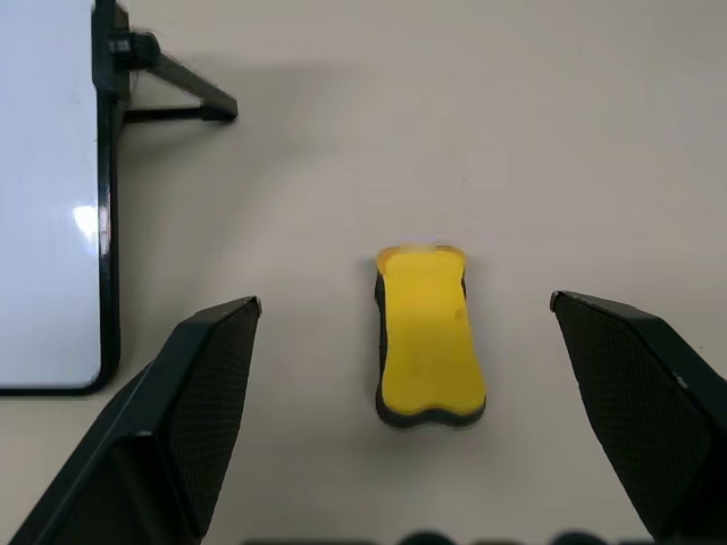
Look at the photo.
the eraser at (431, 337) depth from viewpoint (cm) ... 16
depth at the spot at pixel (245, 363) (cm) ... 9
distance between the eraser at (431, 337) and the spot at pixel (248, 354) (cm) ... 8
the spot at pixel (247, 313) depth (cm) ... 10
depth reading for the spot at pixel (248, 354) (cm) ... 10
